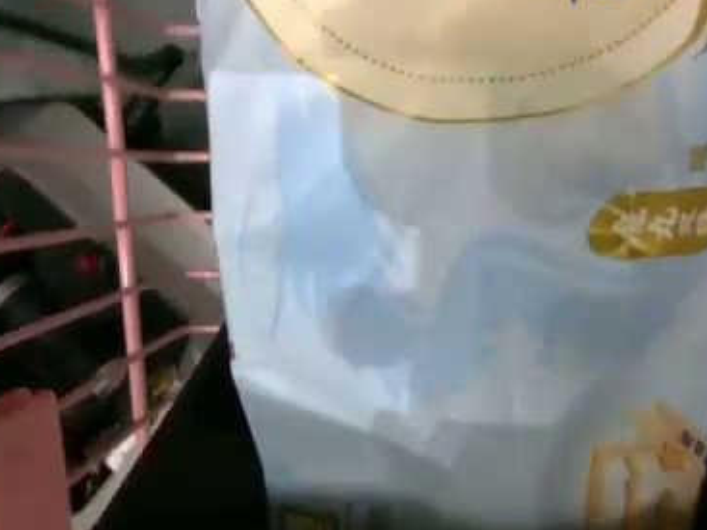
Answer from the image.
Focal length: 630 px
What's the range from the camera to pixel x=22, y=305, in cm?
About 74.2 cm.

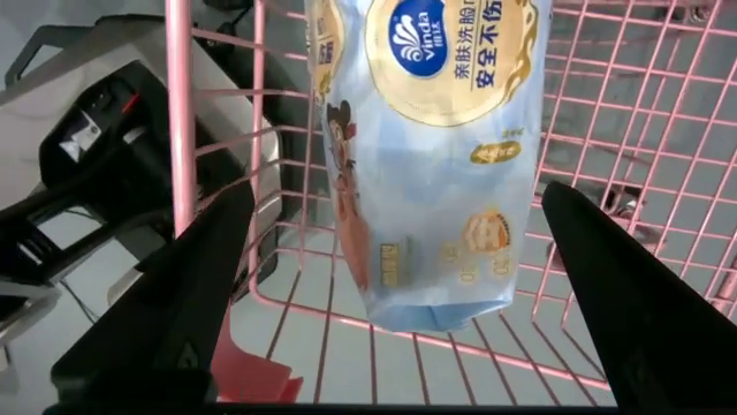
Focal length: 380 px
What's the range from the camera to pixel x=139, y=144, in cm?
About 70.8 cm.

